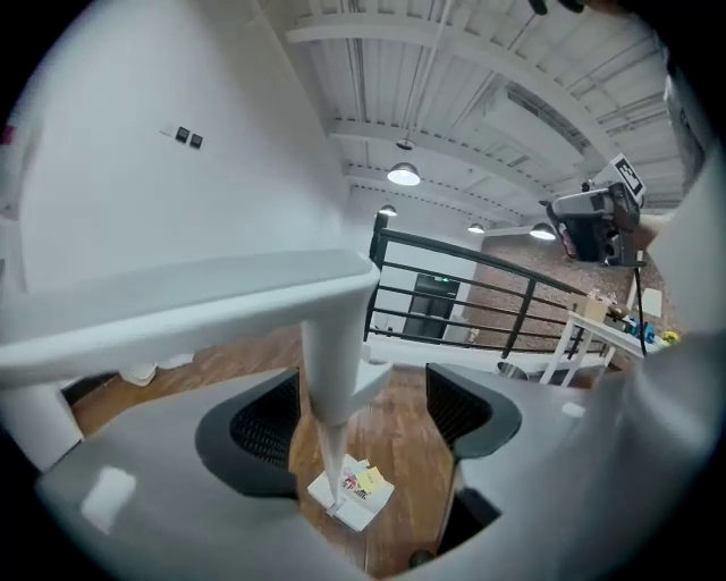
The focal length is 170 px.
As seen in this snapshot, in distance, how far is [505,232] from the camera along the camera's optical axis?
4.680m

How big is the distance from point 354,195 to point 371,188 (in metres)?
0.658

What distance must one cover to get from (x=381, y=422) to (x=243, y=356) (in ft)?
3.144

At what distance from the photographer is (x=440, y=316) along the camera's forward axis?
273.98 inches

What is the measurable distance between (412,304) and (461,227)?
3.607 m

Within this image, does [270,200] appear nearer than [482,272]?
Yes

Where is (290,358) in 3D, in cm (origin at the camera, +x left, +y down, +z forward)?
(50.3, 51.1, 110.3)

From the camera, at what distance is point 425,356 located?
129.0 cm

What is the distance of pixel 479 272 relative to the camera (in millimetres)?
6064

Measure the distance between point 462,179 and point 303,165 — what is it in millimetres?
3658

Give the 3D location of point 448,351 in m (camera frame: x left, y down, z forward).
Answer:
(-0.788, 0.600, 1.411)

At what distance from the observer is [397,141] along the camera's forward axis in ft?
6.604

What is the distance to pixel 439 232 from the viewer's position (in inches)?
232.42

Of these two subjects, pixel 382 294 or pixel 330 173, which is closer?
pixel 330 173

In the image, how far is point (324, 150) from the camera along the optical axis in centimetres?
256.7

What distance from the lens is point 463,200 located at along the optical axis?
412.6 centimetres

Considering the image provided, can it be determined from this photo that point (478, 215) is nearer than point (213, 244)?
No

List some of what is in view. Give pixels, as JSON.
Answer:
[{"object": "dustpan handle", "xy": [332, 363]}]
